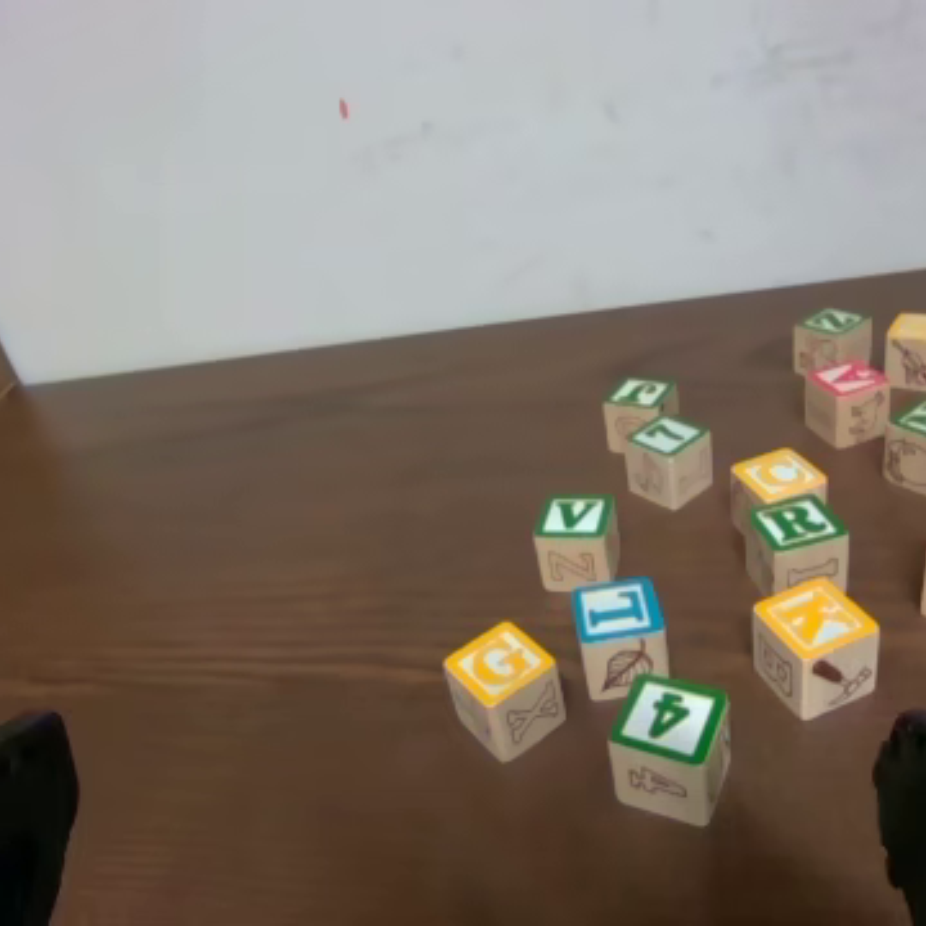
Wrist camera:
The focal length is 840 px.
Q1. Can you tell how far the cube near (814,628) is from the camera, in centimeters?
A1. 28 centimeters

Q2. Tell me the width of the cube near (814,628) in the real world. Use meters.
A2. 0.04 meters

